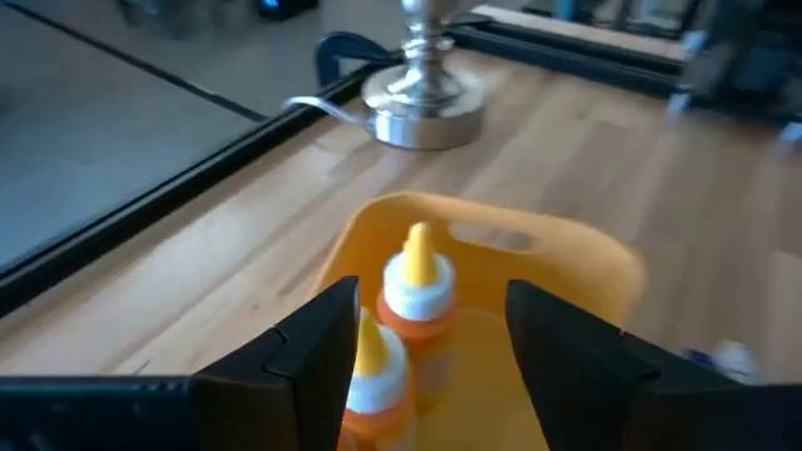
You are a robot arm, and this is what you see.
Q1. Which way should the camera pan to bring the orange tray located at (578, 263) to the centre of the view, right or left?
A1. Right.

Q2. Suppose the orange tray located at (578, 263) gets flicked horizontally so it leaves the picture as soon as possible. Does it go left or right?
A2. Right.

